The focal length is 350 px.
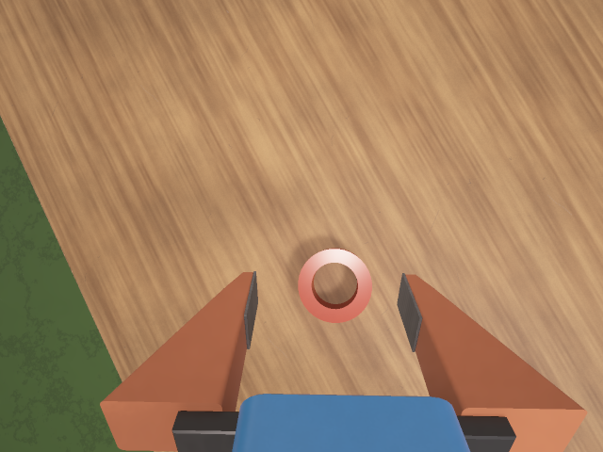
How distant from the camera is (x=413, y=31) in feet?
0.863

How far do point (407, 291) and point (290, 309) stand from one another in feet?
0.466

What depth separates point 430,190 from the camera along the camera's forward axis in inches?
10.13

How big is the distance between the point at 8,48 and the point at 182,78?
16.1 centimetres

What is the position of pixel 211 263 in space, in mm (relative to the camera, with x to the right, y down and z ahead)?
(-70, 29, 275)

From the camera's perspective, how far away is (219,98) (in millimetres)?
279

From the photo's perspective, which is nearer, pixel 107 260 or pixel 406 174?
pixel 406 174

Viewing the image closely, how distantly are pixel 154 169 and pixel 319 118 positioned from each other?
0.137 metres

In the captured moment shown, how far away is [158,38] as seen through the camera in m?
0.287

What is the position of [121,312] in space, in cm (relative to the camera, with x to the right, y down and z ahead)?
(-14.4, 6.9, 28.2)

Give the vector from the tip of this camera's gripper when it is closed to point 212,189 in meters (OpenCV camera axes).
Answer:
(-0.081, -0.055, 0.126)

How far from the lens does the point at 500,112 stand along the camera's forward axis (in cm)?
25.4

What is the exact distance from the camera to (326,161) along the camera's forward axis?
267mm

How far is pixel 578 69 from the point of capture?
248mm

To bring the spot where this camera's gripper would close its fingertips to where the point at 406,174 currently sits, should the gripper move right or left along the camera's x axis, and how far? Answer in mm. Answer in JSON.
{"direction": "right", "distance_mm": 66}

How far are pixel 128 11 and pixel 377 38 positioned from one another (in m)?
0.203

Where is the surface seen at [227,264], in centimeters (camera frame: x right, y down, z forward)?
(-5.7, 2.9, 27.3)

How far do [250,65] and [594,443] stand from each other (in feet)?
1.190

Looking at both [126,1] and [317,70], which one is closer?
[317,70]

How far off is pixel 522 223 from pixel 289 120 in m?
0.184

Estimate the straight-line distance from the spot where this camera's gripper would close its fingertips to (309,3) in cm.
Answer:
23.3

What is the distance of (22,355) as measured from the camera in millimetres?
1049

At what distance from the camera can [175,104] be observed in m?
0.283
